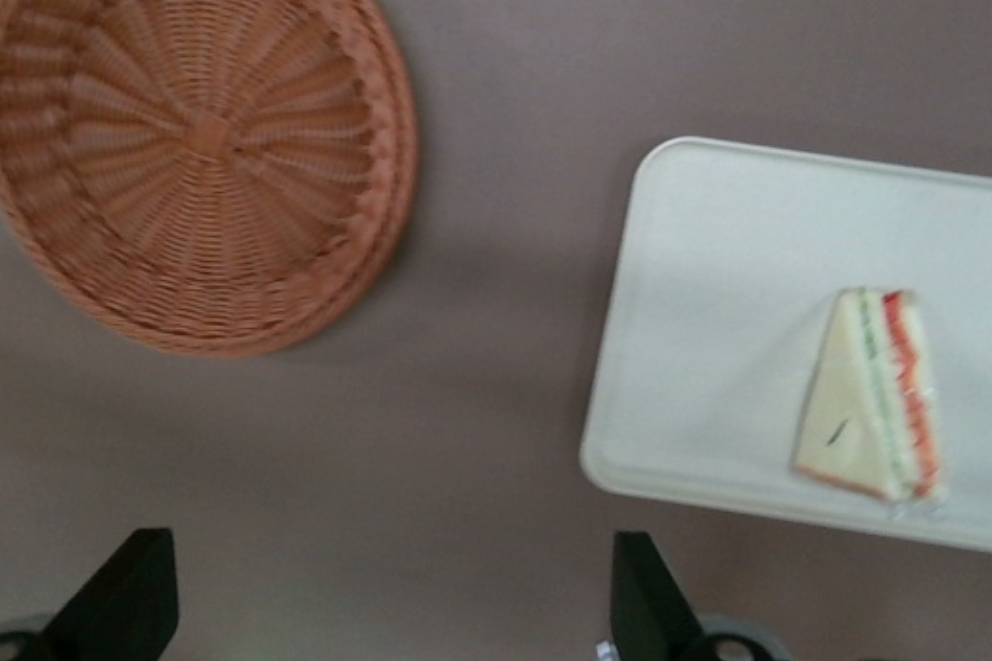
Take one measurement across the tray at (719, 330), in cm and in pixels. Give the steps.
Physical span: about 27.0 cm
Edge pixels: (818, 524), (867, 163)
Apparent span = sqrt((867 - 818)^2 + (524 - 163)^2) = 364 px
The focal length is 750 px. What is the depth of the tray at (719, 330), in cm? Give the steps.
Depth = focal length * physical span / apparent span = 750 * 27.0 / 364 = 55.6 cm
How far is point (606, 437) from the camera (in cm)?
55.9
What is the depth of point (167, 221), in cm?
53.2
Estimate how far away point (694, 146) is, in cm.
49.9
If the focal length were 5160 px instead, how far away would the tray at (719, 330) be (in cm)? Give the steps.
Depth = focal length * physical span / apparent span = 5160 * 27.0 / 364 = 382.7 cm
